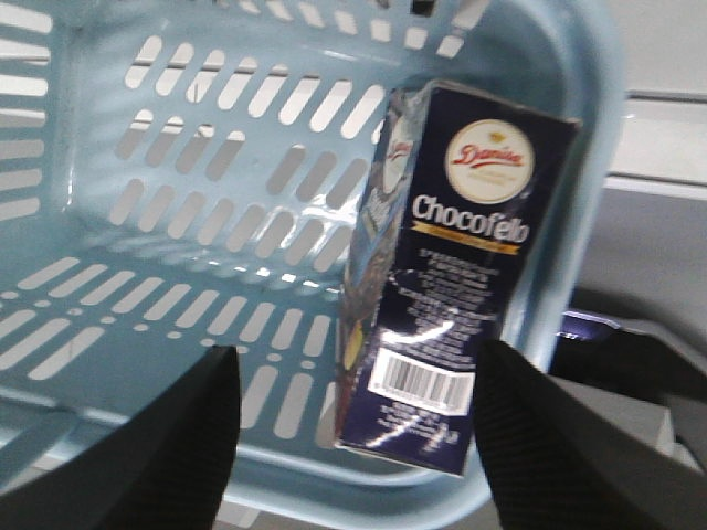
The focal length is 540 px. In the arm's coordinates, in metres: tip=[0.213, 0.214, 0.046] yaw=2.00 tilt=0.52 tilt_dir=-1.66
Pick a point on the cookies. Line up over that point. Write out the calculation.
Cookies: pixel (453, 277)
Where the gripper would land: (438, 320)
Gap right in the image ≈ 0.004 m
Gap up in the image ≈ 0.014 m
Image right, in the arm's axes = (cos(yaw), sin(yaw)) = (cos(2.00), sin(2.00)) = (-0.416, 0.909)
Image up, in the arm's axes = (-sin(yaw), cos(yaw)) = (-0.909, -0.416)
Move = gap right × image right + gap up × image up = 0.004 × (-0.416, 0.909) + 0.014 × (-0.909, -0.416) = (-0.014, -0.002) m
Goal = tip + move = (0.213, 0.214) + (-0.014, -0.002) = (0.199, 0.212) m
Distance to move = √((-0.014)² + (-0.002)²) = 0.014 m
Lined up before the move (within 0.02 m)? 0.014 < 0.02, so yes
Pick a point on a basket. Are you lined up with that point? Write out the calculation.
Basket: pixel (593, 133)
Where the gripper would land: (438, 320)
Gap right in the image ≈ 0.041 m
Gap up in the image ≈ 0.059 m
Image right, in the arm's axes = (cos(yaw), sin(yaw)) = (cos(2.00), sin(2.00)) = (-0.416, 0.909)
Image up, in the arm's axes = (-sin(yaw), cos(yaw)) = (-0.909, -0.416)
Move = gap right × image right + gap up × image up = 0.041 × (-0.416, 0.909) + 0.059 × (-0.909, -0.416) = (-0.071, 0.013) m
Goal = tip + move = (0.213, 0.214) + (-0.071, 0.013) = (0.142, 0.227) m
Distance to move = √((-0.071)² + 0.013²) = 0.072 m
Lined up (within 0.02 m)? 0.072 ≥ 0.02, so no
